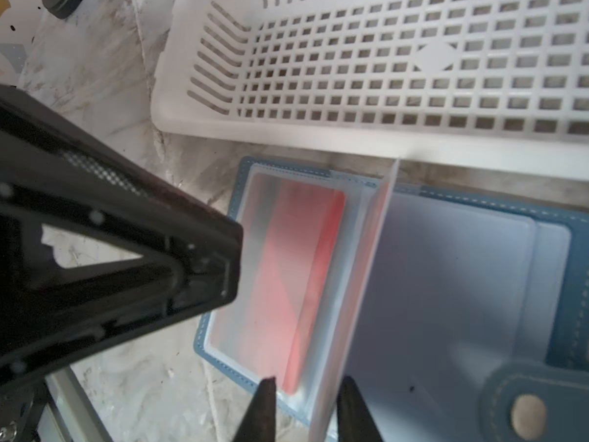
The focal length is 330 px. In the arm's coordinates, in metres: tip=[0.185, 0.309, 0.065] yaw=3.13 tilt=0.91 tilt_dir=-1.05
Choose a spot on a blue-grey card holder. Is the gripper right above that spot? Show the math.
Blue-grey card holder: pixel (452, 384)
Going straight down, the gripper lands at: (360, 372)
Error right in the picture ≈ 0.032 m
Error up in the picture ≈ -0.002 m
Picture right, in the arm's axes = (cos(yaw), sin(yaw)) = (cos(3.13), sin(3.13)) = (-1.000, 0.012)
Picture up, in the arm's axes = (-sin(yaw), cos(yaw)) = (-0.012, -1.000)
Move = error right · picture right + error up · picture up = 0.032 · (-1.000, 0.012) + (-0.002) · (-0.012, -1.000) = (-0.032, 0.002) m
Target = tip + move = (0.185, 0.309) + (-0.032, 0.002) = (0.153, 0.311) m
Distance to move = √((-0.032)² + 0.002²) = 0.032 m
Lined up (within 0.02 m)? 0.032 ≥ 0.02, so no
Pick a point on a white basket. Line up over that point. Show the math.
White basket: pixel (386, 36)
Going straight down, the gripper lands at: (360, 372)
Error right in the picture ≈ 0.019 m
Error up in the picture ≈ 0.138 m
Picture right, in the arm's axes = (cos(yaw), sin(yaw)) = (cos(3.13), sin(3.13)) = (-1.000, 0.012)
Picture up, in the arm's axes = (-sin(yaw), cos(yaw)) = (-0.012, -1.000)
Move = error right · picture right + error up · picture up = 0.019 · (-1.000, 0.012) + 0.138 · (-0.012, -1.000) = (-0.021, -0.138) m
Target = tip + move = (0.185, 0.309) + (-0.021, -0.138) = (0.164, 0.171) m
Distance to move = √((-0.021)² + (-0.138)²) = 0.140 m
Lined up already (within 0.02 m)? 0.140 ≥ 0.02, so no
